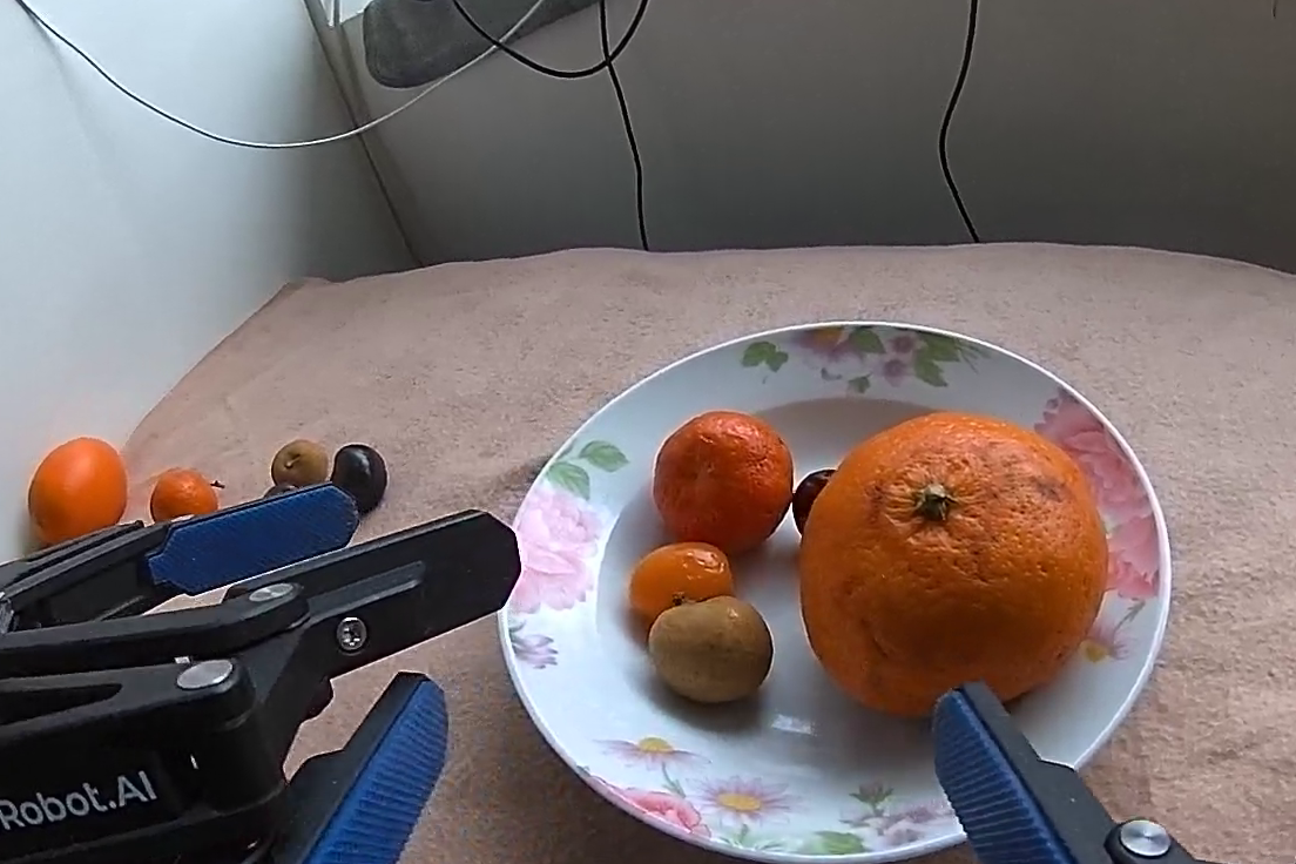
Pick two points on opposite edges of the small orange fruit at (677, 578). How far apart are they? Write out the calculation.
True size ≈ 2.9 cm
Edges: (628, 599), (725, 558)
Apparent size = √((725 − 628)² + (599 − 558)²) = 105 px
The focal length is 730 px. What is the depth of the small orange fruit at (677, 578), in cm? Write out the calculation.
Depth = focal length × true size / apparent size = 730 × 2.9 / 105 = 20.2 cm
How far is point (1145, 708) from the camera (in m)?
0.151
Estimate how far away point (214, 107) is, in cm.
40.6
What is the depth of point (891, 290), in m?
0.307
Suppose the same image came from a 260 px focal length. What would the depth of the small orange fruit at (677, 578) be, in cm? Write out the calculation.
Depth = focal length × true size / apparent size = 260 × 2.9 / 105 = 7.2 cm
